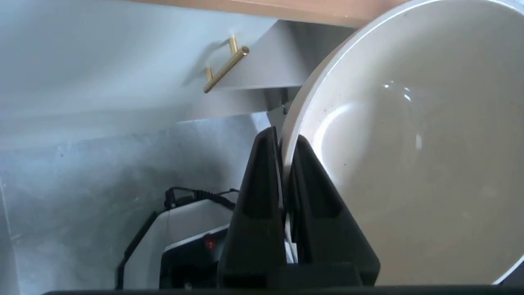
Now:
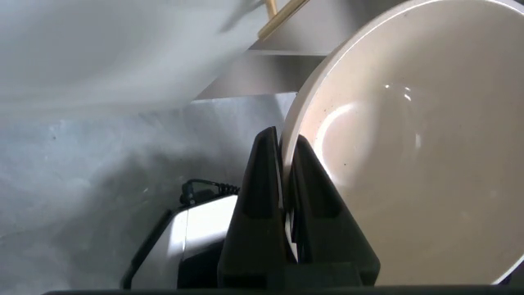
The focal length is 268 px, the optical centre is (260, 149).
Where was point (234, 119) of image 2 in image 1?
[213, 136]
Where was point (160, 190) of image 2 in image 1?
[149, 197]
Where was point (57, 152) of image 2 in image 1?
[64, 167]
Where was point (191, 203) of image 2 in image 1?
[172, 206]
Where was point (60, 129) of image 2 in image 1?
[67, 148]
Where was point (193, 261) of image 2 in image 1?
[174, 254]
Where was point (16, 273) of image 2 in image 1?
[31, 266]
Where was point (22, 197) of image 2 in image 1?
[36, 204]
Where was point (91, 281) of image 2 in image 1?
[91, 274]
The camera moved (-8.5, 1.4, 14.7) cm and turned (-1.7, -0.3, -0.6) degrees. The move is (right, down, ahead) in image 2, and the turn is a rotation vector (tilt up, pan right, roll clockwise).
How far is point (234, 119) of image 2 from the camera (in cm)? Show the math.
Match in image 1: (213, 136)
Lens distortion: small
With the camera's turn undone = (213, 136) rotated by (1.7, 0.3, 0.6) degrees = (215, 128)
Parallax in x = 215 - 234 = -19 px
Pixels from centre = 215 - 260 = -45 px
Depth = (focal length · move right - pixels from centre · move ahead) / parallax = (268 · (-8.5) - (-45) · 14.7) / (-19) = (-2278 - (-661.5)) / (-19) = -1616.5 / (-19) = 85.1 cm
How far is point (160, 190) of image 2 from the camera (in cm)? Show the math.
Match in image 1: (149, 197)
Lens distortion: small
With the camera's turn undone = (149, 197) rotated by (1.7, 0.3, 0.6) degrees = (151, 188)
Parallax in x = 151 - 160 = -9 px, too small to triangulate
Depth by eye ≈ 73.7 cm
